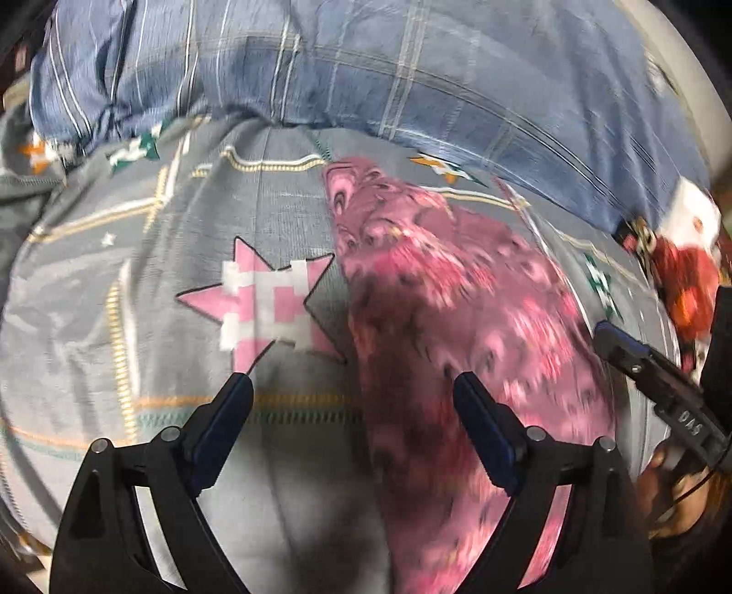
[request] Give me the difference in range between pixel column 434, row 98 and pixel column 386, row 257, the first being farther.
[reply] Around 108 mm
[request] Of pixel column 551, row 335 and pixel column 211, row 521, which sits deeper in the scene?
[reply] Pixel column 551, row 335
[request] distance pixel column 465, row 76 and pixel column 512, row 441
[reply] Around 334 mm
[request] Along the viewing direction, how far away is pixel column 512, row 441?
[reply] Around 64 mm
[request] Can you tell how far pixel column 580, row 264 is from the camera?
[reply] Around 242 mm
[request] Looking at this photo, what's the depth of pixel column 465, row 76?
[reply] Around 218 mm
